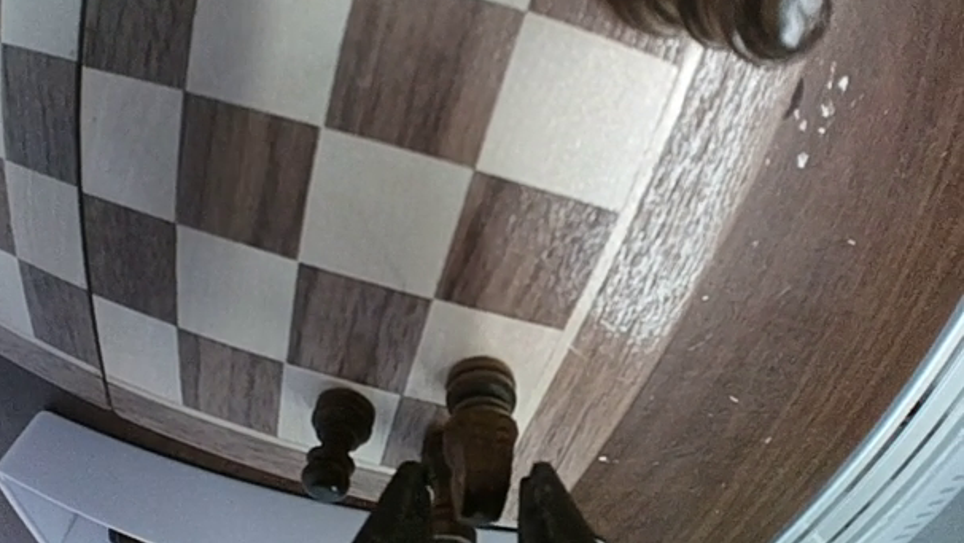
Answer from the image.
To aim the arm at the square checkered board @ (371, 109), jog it 0.019 metres left and 0.064 metres up.
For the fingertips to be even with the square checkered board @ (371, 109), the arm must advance 0.031 metres.
